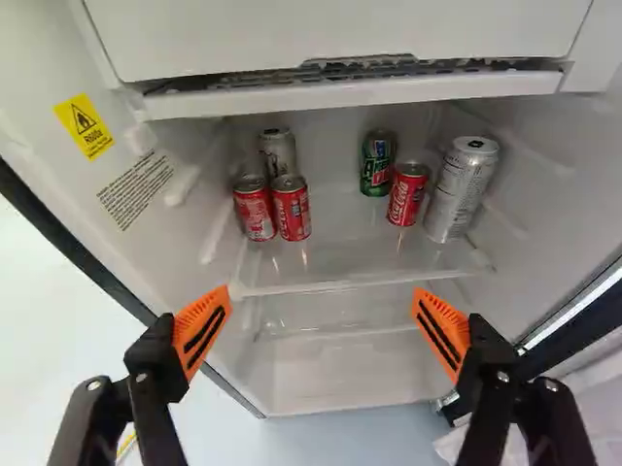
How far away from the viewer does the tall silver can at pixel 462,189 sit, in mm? ~314 mm.
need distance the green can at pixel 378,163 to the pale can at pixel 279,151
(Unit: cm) ~18.7 cm.
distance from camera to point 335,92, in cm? ~18.1 cm.
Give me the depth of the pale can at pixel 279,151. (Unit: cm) ~37.6 cm.
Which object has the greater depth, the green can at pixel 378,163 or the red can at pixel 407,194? The green can.
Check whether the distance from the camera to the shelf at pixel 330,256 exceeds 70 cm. No.
